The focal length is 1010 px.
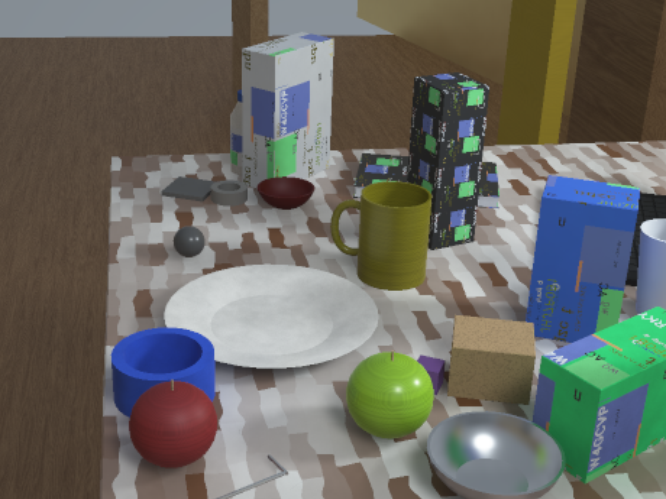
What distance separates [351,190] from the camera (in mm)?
1519

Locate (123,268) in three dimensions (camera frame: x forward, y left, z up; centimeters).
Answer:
(125.8, 25.9, -2.3)

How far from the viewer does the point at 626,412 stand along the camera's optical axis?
90.3cm

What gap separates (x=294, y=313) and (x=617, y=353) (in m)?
0.389

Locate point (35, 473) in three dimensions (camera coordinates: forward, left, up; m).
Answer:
(2.124, 0.619, -0.467)

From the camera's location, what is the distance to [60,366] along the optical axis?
249.8 cm

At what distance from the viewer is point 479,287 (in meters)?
1.246

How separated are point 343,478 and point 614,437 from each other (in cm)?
24.4

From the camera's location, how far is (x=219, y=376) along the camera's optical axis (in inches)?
41.08

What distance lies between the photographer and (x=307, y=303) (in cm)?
118.5

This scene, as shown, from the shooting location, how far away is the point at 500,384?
1.010m

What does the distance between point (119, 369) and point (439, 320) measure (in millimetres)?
385

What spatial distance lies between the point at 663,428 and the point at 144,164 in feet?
3.035

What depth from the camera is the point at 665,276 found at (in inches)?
45.32
